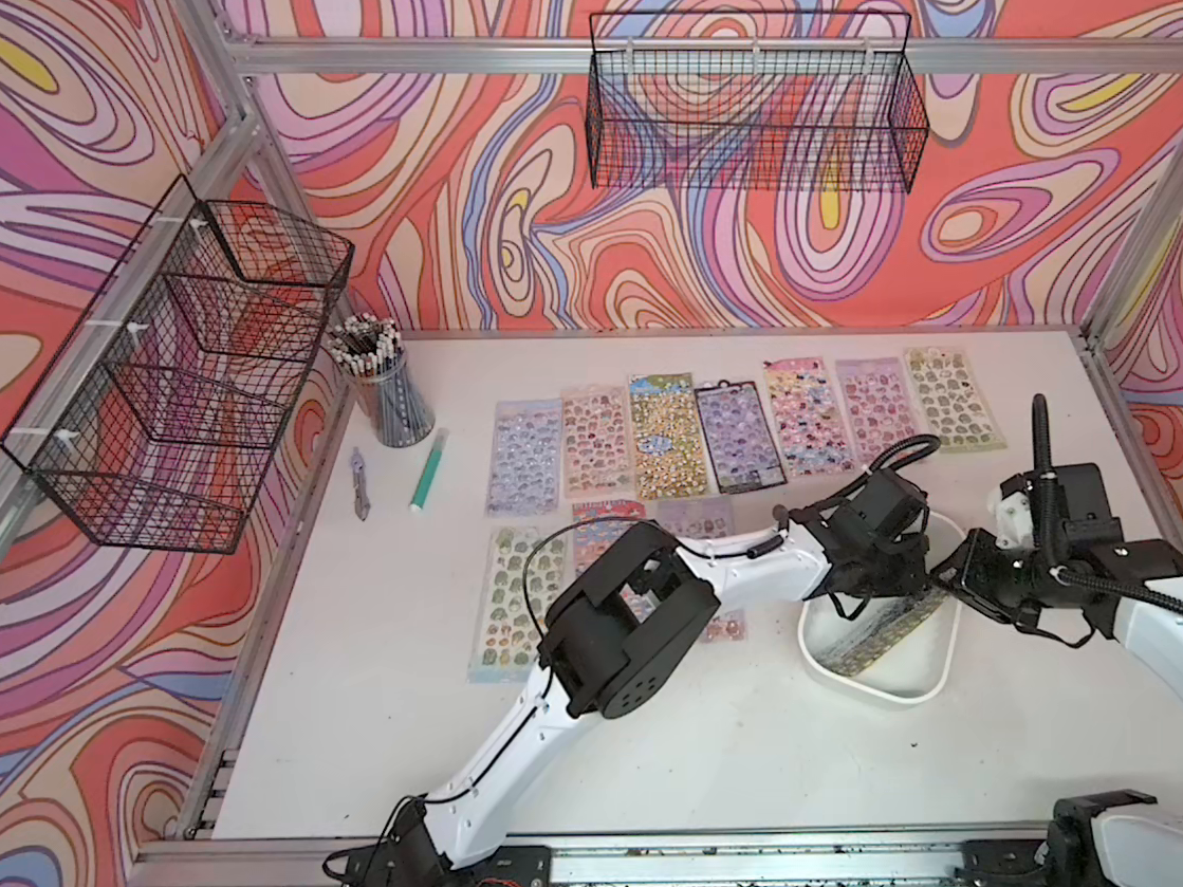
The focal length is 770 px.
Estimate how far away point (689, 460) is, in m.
1.07
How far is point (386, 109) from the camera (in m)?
0.98
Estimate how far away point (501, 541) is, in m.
0.99
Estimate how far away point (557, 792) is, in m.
0.89
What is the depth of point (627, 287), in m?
1.20
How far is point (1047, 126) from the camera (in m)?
1.01
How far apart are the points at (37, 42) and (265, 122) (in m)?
0.31
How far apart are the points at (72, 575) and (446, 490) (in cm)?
41.8
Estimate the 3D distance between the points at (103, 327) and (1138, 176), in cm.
122.8
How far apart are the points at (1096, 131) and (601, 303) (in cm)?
73.1
